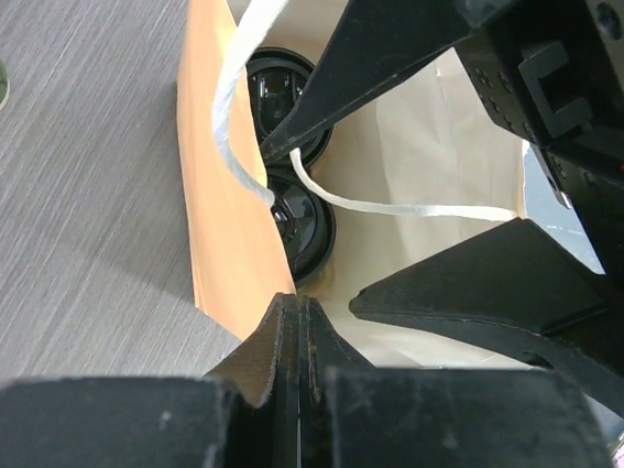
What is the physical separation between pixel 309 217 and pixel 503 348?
6.50 inches

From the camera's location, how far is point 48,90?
0.36 metres

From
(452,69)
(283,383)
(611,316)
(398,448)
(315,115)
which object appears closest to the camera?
(398,448)

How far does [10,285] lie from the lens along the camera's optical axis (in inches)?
13.96

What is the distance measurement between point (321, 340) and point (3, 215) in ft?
1.20

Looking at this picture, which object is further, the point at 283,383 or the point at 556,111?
the point at 556,111

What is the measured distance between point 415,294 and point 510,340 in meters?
0.04

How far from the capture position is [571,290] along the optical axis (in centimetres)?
11.6

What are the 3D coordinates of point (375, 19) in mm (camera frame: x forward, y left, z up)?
(91, -13, 45)

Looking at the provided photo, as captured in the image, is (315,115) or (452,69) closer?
(315,115)

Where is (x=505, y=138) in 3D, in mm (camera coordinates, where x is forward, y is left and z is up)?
(208, -93, 46)

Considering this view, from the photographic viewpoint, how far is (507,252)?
14.7cm

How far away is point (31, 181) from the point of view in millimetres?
360

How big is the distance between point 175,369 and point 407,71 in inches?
14.69

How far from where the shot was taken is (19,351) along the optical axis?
0.36 metres

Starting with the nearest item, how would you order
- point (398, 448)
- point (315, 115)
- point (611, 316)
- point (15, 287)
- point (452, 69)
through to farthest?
point (398, 448) → point (611, 316) → point (315, 115) → point (452, 69) → point (15, 287)

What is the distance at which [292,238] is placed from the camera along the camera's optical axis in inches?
10.77

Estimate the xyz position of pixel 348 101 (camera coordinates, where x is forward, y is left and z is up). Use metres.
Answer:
(0.111, -0.009, 0.034)

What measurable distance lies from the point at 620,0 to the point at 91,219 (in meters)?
0.39

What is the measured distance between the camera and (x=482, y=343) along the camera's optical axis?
5.36 inches

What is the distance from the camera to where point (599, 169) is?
0.09 metres

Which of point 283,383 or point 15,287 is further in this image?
point 15,287
